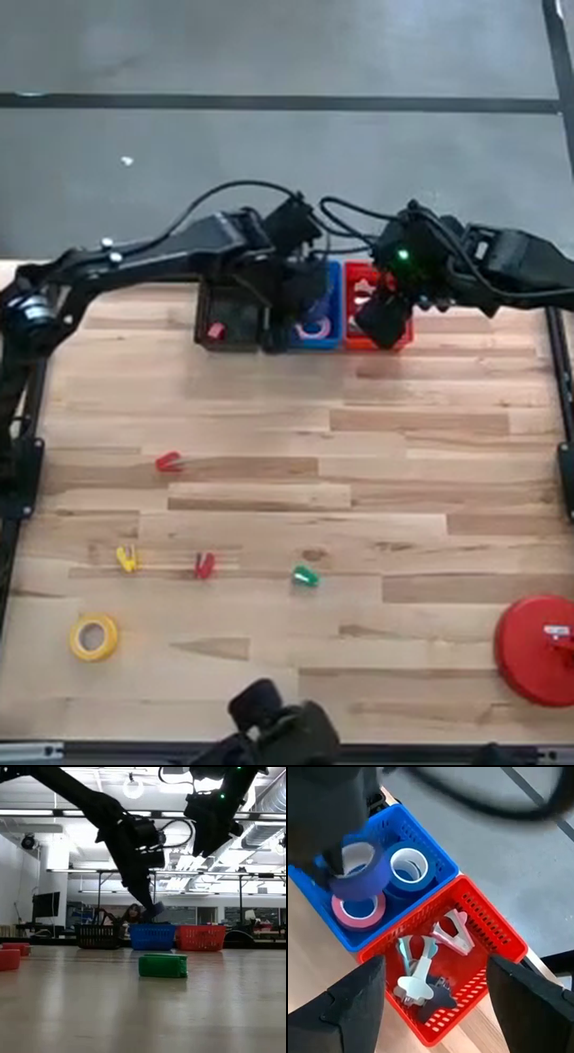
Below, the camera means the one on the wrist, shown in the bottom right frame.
my fingertips and the red basket at [476, 936], less than 100 mm apart? True or false?

false

What distance separates the pink roll at [360, 910] from the camera? A rough figure will do.

~325 mm

How big is the sideways gap from the hand to the pink roll at [360, 910], and which way? A rough figure will do.

left: 75 mm

